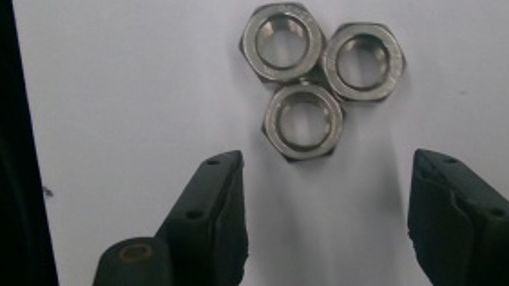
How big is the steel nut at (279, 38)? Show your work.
Actual size ≈ 2.2 cm
Edges: (259, 7), (304, 75)
Size in the image = √((304 - 259)² + (75 - 7)²) = 82 px
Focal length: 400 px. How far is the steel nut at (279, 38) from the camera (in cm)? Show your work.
Distance from the camera = focal length · actual size / size in the image = 400 · 2.2 / 82 = 10.7 cm
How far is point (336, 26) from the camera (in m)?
0.115
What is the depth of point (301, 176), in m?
0.117
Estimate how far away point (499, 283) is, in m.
0.069
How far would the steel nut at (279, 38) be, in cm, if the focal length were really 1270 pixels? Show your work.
Distance from the camera = focal length · actual size / size in the image = 1270 · 2.2 / 82 = 34.1 cm
